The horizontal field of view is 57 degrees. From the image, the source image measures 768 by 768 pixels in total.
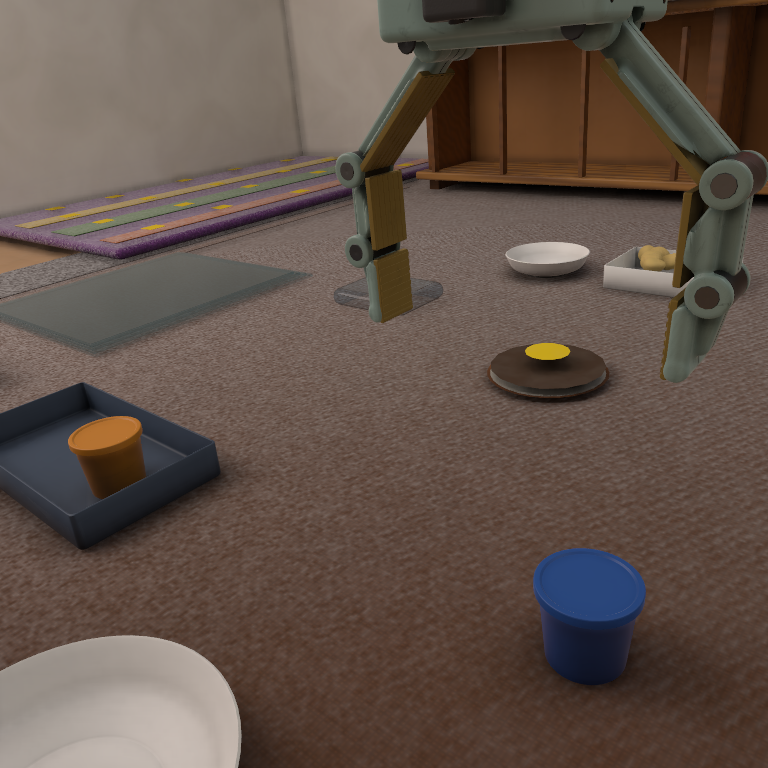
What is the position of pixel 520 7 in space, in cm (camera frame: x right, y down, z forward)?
(5.9, -16.2, 30.2)

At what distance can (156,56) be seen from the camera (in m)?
3.102

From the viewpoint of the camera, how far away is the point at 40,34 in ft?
8.938

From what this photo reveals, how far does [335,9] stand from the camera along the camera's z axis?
132.57 inches

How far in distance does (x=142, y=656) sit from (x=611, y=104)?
2.419 metres

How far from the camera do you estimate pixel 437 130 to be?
2.638 meters

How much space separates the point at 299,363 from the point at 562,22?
996 millimetres

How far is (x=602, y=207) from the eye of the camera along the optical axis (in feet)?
7.289

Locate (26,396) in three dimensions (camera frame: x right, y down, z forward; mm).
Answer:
(-623, 22, 1224)

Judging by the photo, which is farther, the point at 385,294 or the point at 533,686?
the point at 533,686

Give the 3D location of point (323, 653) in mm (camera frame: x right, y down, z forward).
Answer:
(-55, 243, 633)

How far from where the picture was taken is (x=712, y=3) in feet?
6.231

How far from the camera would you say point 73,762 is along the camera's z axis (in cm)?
54.4

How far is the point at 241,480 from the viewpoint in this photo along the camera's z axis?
91.3 cm

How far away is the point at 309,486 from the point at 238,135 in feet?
9.955

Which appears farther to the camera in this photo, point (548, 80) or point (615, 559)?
point (548, 80)

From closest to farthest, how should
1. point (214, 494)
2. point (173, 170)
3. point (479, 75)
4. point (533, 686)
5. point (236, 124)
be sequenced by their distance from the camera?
point (533, 686) < point (214, 494) < point (479, 75) < point (173, 170) < point (236, 124)

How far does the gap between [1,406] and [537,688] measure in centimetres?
101.3

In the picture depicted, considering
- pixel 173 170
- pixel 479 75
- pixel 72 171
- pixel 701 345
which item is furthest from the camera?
pixel 173 170

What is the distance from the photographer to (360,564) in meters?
0.741

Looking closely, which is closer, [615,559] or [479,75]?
[615,559]

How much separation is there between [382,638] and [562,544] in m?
0.224

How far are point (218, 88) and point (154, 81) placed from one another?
347 millimetres
